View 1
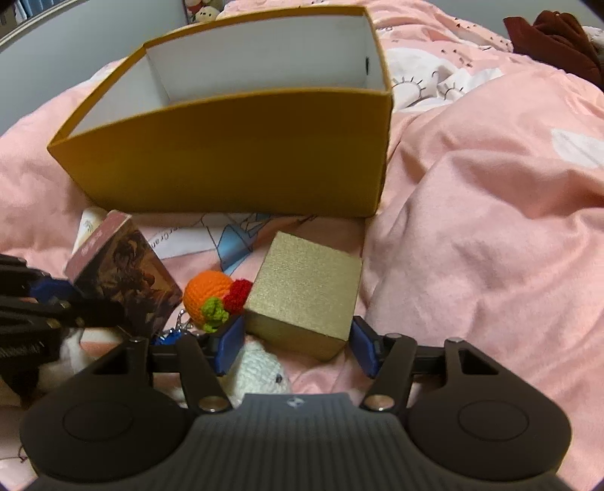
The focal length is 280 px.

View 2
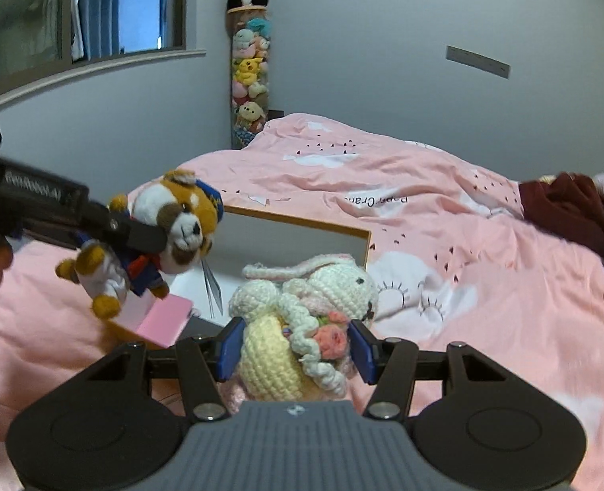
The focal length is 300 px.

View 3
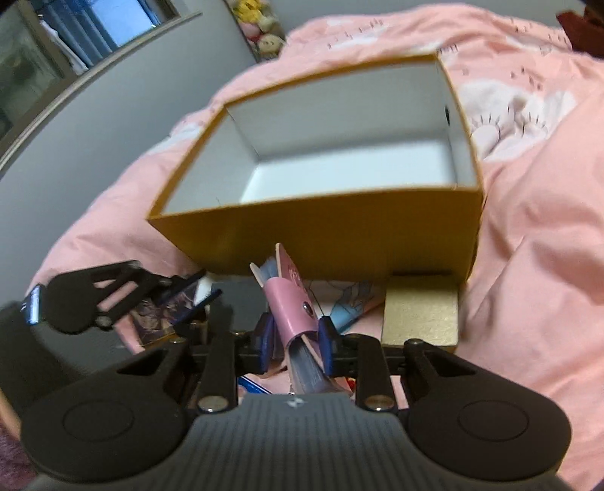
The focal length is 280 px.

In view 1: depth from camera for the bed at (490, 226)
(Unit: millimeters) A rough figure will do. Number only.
126
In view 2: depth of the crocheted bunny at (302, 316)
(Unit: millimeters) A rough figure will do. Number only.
127
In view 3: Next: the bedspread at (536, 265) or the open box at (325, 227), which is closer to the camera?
bedspread
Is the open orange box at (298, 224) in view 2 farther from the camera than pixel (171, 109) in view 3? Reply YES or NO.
NO.
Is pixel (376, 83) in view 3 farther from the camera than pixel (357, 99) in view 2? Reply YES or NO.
NO.
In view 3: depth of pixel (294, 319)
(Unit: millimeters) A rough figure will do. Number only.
127
